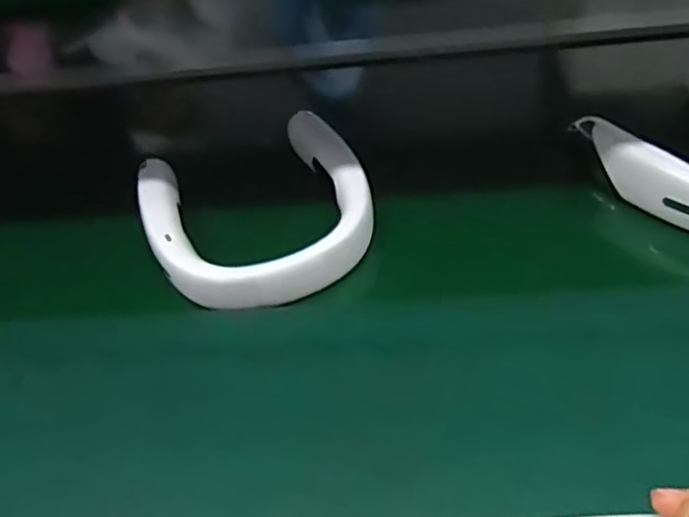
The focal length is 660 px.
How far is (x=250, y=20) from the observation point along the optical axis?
1894 millimetres

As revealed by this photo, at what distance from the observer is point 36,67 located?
168.8 cm

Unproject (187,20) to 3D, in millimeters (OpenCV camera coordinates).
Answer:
(-454, -688, 1900)

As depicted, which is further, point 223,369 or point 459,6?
point 459,6

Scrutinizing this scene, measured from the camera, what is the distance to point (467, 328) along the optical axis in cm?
57.1

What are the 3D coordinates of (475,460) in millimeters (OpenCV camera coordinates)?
(111, 172, 561)

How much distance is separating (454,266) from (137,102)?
1436 millimetres

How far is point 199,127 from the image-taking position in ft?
6.32

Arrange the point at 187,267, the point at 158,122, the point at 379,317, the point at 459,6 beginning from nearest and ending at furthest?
the point at 187,267
the point at 379,317
the point at 459,6
the point at 158,122

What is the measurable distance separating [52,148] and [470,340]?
4.761ft

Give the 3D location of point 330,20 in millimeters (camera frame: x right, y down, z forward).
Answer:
(-31, -518, 1428)

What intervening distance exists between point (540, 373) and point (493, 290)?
0.08 m

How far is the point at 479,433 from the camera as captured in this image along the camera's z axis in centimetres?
56.3

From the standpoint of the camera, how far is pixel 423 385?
573mm

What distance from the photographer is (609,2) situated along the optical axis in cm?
162.0

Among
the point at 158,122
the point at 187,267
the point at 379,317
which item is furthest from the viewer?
the point at 158,122

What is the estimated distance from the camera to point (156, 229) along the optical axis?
0.54 m

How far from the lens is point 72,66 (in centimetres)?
179.8

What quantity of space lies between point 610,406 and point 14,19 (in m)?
1.57

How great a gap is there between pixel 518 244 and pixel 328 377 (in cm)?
20.9

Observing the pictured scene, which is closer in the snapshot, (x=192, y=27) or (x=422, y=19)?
(x=422, y=19)

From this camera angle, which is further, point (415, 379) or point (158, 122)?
point (158, 122)

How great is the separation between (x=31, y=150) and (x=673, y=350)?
1564 millimetres
